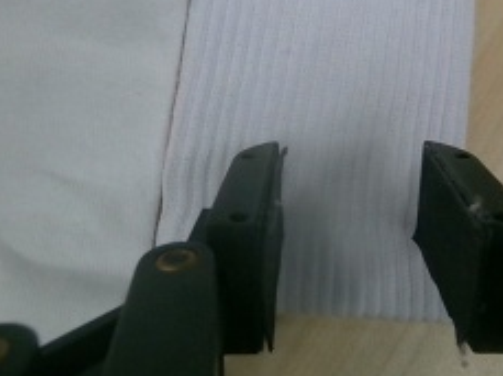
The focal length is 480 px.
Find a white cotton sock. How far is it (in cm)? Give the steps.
Location: (330, 36)
Opposite edges: (180, 74), (466, 109)
Size in pixels = √((466 − 180)² + (109 − 74)²) = 288 px
True size ≈ 7.3 cm
Distance = focal length × true size ÷ size in pixels = 480 × 7.3 ÷ 288 = 12.2 cm
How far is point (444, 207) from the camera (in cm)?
8.4
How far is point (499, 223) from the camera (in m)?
0.070
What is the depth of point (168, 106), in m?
0.115
